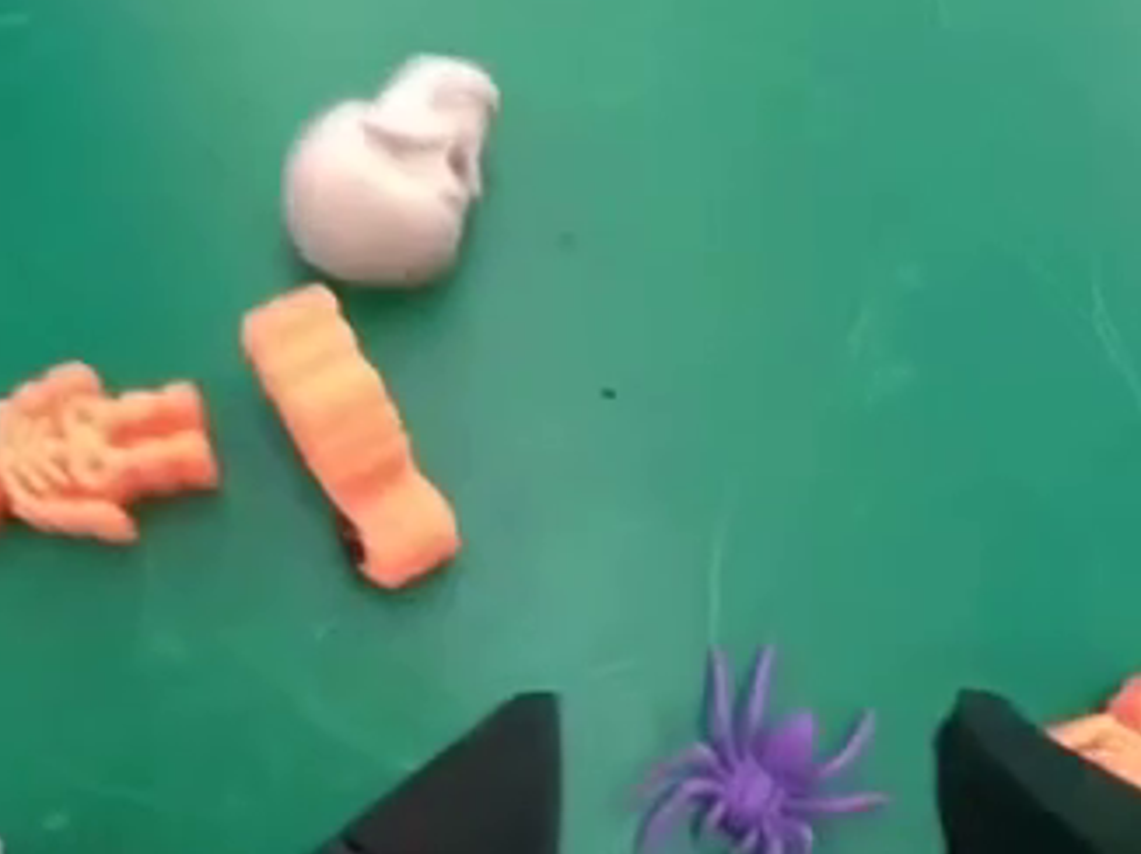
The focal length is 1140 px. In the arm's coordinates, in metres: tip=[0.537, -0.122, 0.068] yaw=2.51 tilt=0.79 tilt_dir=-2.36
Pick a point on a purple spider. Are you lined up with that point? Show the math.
Purple spider: at (750, 775)
Spot straight below the gripper: (697, 810)
Offset right in the picture ≈ 0.006 m
Offset up in the picture ≈ 0.005 m
Picture right, in the arm's axes = (cos(yaw), sin(yaw)) = (cos(2.51), sin(2.51)) = (-0.807, 0.590)
Picture up, in the arm's axes = (-sin(yaw), cos(yaw)) = (-0.590, -0.807)
Move = offset right * picture right + offset up * picture up = 0.006 * (-0.807, 0.590) + 0.005 * (-0.590, -0.807) = (-0.008, 0.000) m
Goal = tip + move = (0.537, -0.122) + (-0.008, 0.000) = (0.529, -0.122) m
Distance to move = sqrt((-0.008)^2 + 0.000^2) = 0.008 m
Lined up (within 0.02 m)? 0.008 < 0.02, so yes
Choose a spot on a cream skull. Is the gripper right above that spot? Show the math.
Cream skull: at (386, 183)
Spot straight below the gripper: (697, 810)
Offset right in the picture ≈ -0.044 m
Offset up in the picture ≈ 0.070 m
Picture right, in the arm's axes = (cos(yaw), sin(yaw)) = (cos(2.51), sin(2.51)) = (-0.807, 0.590)
Picture up, in the arm's axes = (-sin(yaw), cos(yaw)) = (-0.590, -0.807)
Move = offset right * picture right + offset up * picture up = -0.044 * (-0.807, 0.590) + 0.070 * (-0.590, -0.807) = (-0.006, -0.082) m
Goal = tip + move = (0.537, -0.122) + (-0.006, -0.082) = (0.531, -0.204) m
Distance to move = sqrt((-0.006)^2 + (-0.082)^2) = 0.082 m
Lined up (within 0.02 m)? 0.082 >= 0.02, so no
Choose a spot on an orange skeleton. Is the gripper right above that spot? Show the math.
Orange skeleton: at (50, 460)
Spot straight below the gripper: (697, 810)
Offset right in the picture ≈ -0.079 m
Offset up in the picture ≈ 0.035 m
Picture right, in the arm's axes = (cos(yaw), sin(yaw)) = (cos(2.51), sin(2.51)) = (-0.807, 0.590)
Picture up, in the arm's axes = (-sin(yaw), cos(yaw)) = (-0.590, -0.807)
Move = offset right * picture right + offset up * picture up = -0.079 * (-0.807, 0.590) + 0.035 * (-0.590, -0.807) = (0.043, -0.075) m
Goal = tip + move = (0.537, -0.122) + (0.043, -0.075) = (0.580, -0.197) m
Distance to move = sqrt(0.043^2 + (-0.075)^2) = 0.086 m
Lined up (within 0.02 m)? 0.086 >= 0.02, so no
